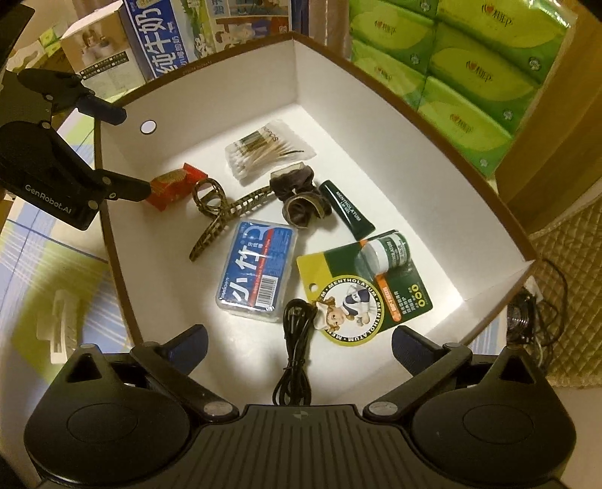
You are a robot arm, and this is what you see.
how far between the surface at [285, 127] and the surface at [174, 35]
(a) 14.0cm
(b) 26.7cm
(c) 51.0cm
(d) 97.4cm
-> (b) 26.7cm
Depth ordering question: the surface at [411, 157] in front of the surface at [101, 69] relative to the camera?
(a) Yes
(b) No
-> (a) Yes
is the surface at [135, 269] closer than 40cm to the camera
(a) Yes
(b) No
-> (a) Yes
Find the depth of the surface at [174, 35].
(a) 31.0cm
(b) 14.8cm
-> (a) 31.0cm
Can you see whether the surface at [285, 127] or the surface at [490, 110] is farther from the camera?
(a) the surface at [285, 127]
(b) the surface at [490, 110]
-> (a) the surface at [285, 127]
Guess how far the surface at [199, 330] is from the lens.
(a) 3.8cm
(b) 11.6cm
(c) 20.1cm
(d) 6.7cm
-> (b) 11.6cm
